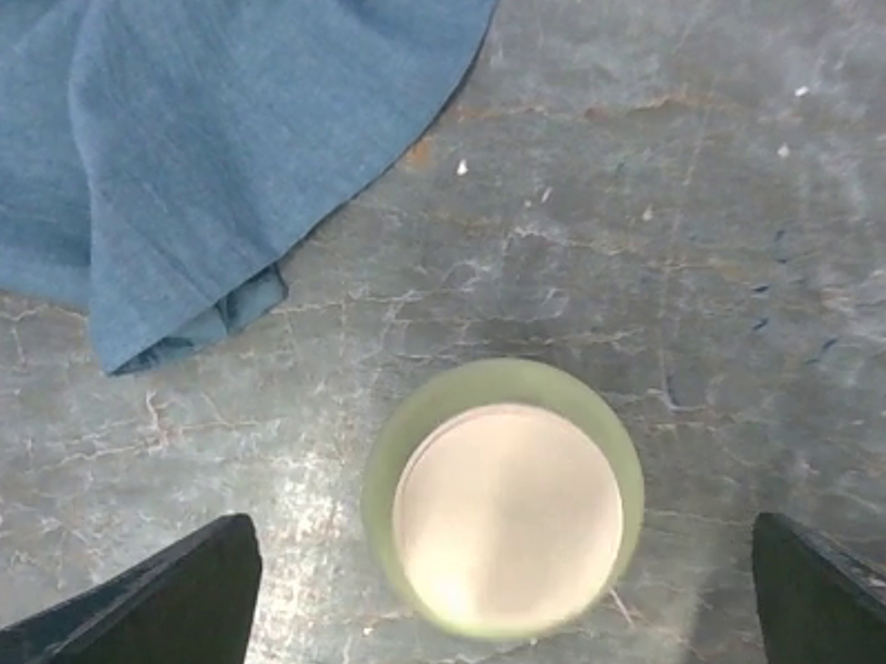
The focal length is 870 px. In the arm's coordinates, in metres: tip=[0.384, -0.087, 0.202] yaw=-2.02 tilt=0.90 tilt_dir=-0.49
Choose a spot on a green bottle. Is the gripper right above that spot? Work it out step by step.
Green bottle: at (502, 496)
Going straight down, the gripper lands at: (492, 511)
Gap right in the picture ≈ 0.003 m
Gap up in the picture ≈ 0.004 m
Picture right, in the arm's axes = (cos(yaw), sin(yaw)) = (cos(-2.02), sin(-2.02)) = (-0.434, -0.901)
Picture up, in the arm's axes = (-sin(yaw), cos(yaw)) = (0.901, -0.434)
Move = gap right × picture right + gap up × picture up = 0.003 × (-0.434, -0.901) + 0.004 × (0.901, -0.434) = (0.002, -0.004) m
New position = tip + move = (0.384, -0.087) + (0.002, -0.004) = (0.386, -0.091) m
Distance to move = √(0.002² + (-0.004)²) = 0.004 m
Lined up (within 0.02 m)? 0.004 < 0.02, so yes
